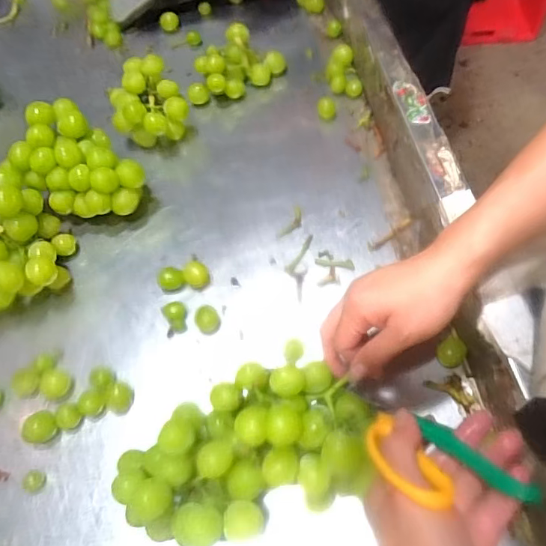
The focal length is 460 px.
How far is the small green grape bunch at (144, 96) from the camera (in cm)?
57.8
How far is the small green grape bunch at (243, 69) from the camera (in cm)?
59.8
